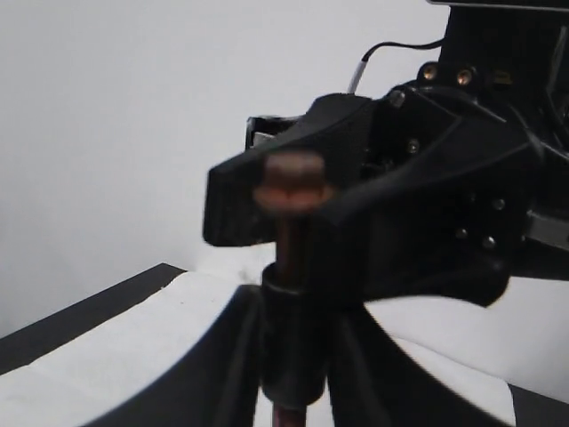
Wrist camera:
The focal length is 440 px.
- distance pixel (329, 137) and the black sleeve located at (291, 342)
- 6.8 cm
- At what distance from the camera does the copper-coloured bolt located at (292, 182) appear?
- 9.2 cm
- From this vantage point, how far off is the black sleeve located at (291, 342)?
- 10.1 cm
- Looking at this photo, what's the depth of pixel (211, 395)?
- 6.8 cm
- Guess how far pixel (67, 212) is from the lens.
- 96.1 cm
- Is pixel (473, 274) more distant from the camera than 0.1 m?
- yes
